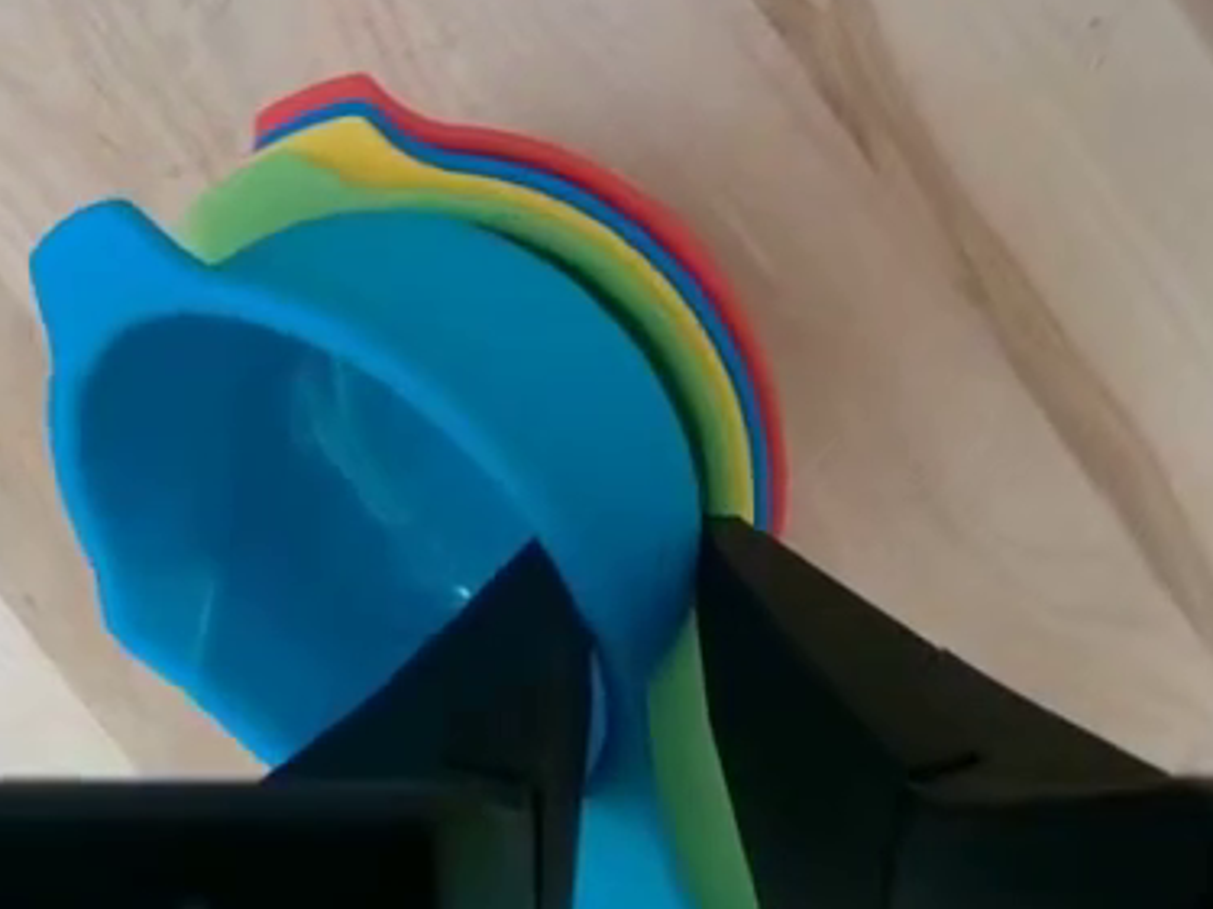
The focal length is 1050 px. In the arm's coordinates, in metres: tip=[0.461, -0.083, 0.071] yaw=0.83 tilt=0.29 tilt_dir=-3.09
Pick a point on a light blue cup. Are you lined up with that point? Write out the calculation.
Light blue cup: at (412, 464)
Going straight down, the gripper lands at: (651, 581)
Gap right in the picture: about -0.031 m
Gap up in the picture: about 0.008 m
Picture right, in the arm's axes = (cos(yaw), sin(yaw)) = (cos(0.83), sin(0.83)) = (0.675, 0.738)
Picture up, in the arm's axes = (-sin(yaw), cos(yaw)) = (-0.738, 0.675)
Move = gap right * picture right + gap up * picture up = -0.031 * (0.675, 0.738) + 0.008 * (-0.738, 0.675) = (-0.027, -0.017) m
Target = tip + move = (0.461, -0.083) + (-0.027, -0.017) = (0.434, -0.100) m
Length of the move = sqrt((-0.027)^2 + (-0.017)^2) = 0.032 m
Lined up (within 0.02 m)? 0.032 >= 0.02, so no
